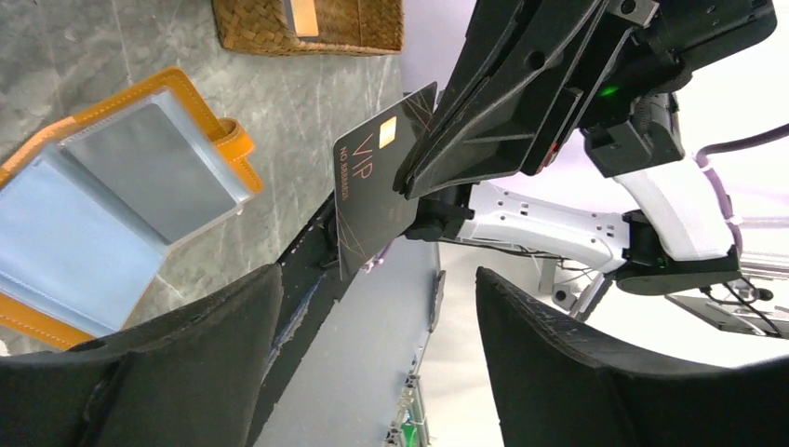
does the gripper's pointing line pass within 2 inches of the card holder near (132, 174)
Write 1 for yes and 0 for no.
0

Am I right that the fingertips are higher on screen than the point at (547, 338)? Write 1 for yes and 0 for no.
1

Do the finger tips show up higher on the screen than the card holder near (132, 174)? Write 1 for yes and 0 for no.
0

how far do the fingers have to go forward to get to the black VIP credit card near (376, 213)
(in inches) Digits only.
1.5

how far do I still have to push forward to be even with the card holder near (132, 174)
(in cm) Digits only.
8.2

